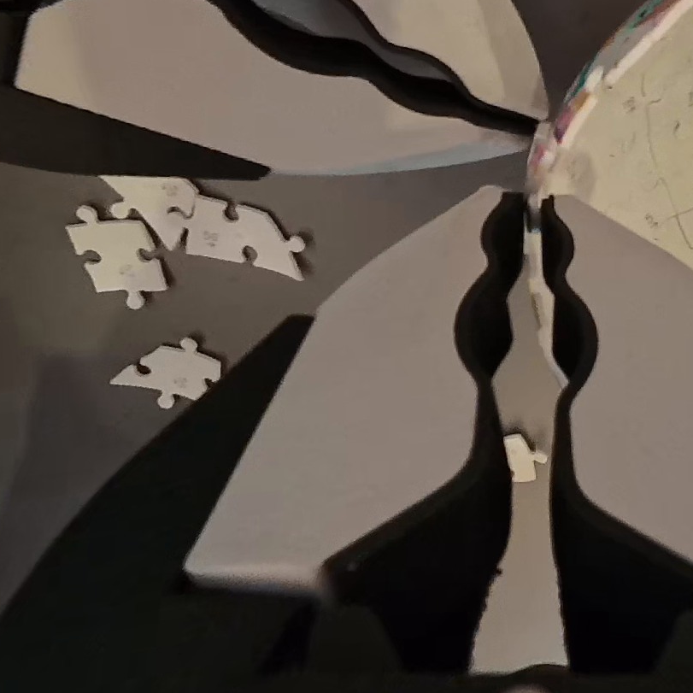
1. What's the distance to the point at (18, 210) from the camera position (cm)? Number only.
27.4
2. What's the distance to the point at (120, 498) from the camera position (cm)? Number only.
8.1
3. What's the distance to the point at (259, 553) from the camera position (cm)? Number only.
7.2
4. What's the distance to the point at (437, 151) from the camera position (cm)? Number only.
13.7
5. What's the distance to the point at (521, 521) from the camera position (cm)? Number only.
29.4
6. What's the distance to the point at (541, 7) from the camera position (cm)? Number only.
18.0
